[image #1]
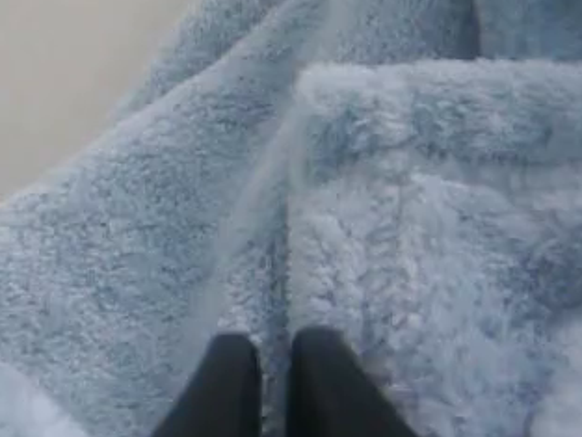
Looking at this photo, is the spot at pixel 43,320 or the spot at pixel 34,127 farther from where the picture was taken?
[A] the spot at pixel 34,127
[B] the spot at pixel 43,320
A
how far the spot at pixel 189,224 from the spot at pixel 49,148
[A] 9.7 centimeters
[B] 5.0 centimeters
B
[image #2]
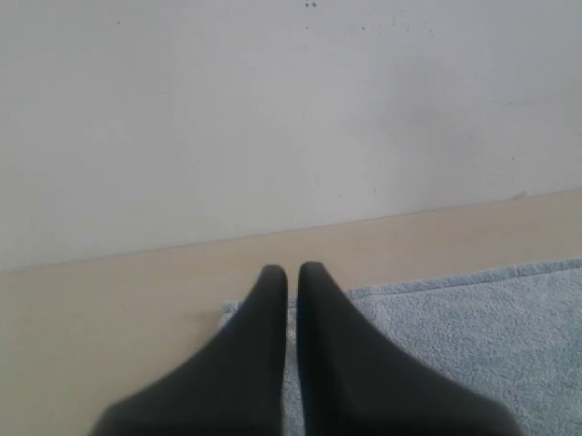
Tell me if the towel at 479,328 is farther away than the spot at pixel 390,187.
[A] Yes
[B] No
B
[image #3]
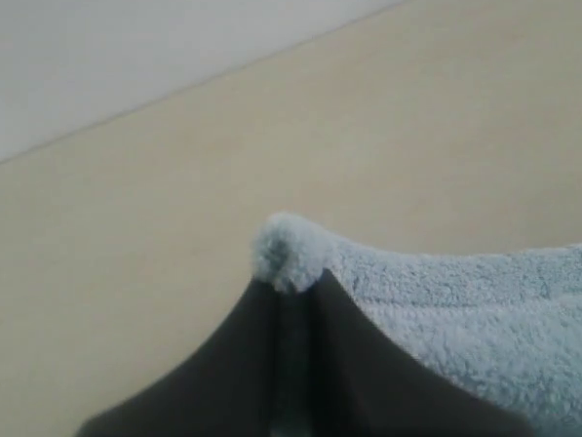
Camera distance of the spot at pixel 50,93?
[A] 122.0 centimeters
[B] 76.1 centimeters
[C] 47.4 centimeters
C
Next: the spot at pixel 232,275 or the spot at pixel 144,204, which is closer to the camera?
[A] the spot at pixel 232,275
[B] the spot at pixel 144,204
A
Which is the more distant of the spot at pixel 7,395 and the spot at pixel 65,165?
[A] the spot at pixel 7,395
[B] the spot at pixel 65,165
B
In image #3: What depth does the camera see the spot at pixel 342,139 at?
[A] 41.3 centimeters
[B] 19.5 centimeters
A
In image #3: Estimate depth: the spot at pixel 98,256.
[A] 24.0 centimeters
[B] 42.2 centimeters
B
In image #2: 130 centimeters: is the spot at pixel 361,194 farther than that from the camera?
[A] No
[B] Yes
A
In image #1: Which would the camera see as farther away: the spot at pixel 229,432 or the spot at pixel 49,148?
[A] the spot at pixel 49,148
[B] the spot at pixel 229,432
A
